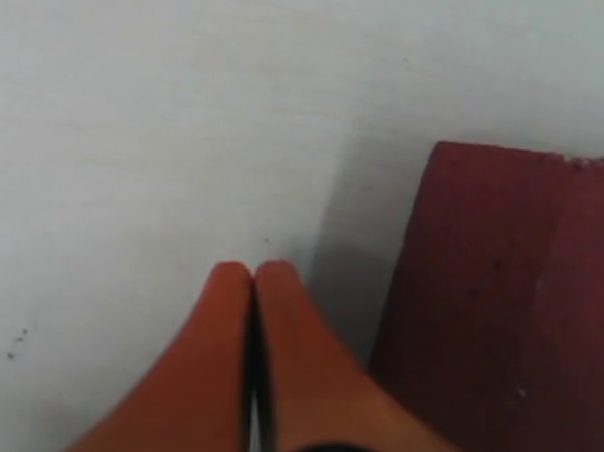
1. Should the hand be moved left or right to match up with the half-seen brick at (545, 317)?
Right!
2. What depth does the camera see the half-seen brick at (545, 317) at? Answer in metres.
The depth is 0.106 m.
